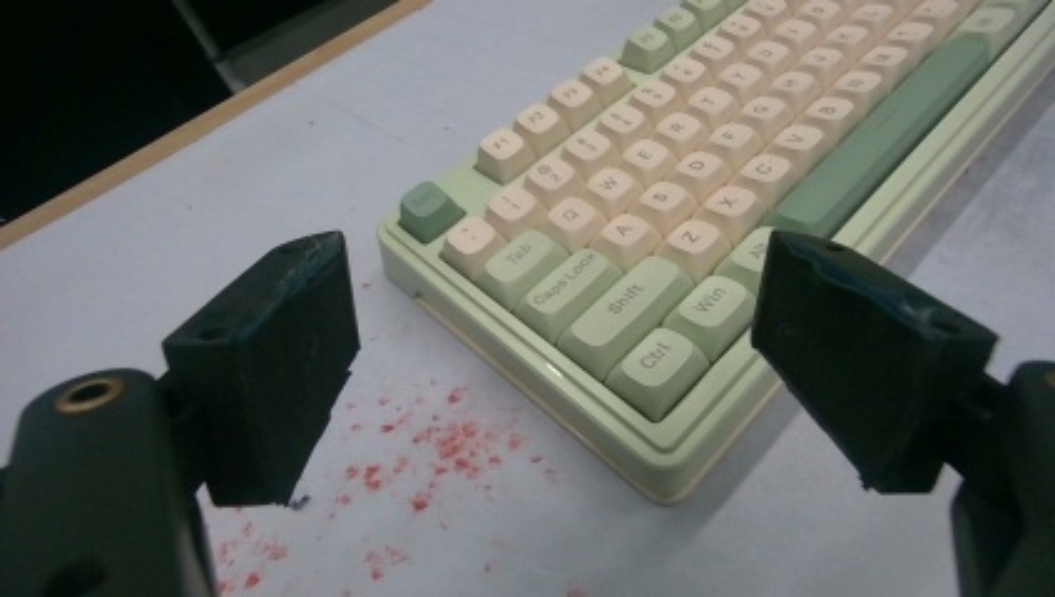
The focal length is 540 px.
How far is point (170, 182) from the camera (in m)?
0.337
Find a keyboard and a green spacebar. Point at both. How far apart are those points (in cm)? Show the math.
Keyboard: at (782, 115), depth ≈ 19.1 cm
Green spacebar: at (822, 202), depth ≈ 16.2 cm
Gap across the image ≈ 3.6 cm
Depth gap = 19.1 − 16.2 = 2.9 cm
Distance = √(gap across the image² + depth gap²) = √(3.6² + 2.9²) = 4.6 cm
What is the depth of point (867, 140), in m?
0.174
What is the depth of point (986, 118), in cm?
18.0
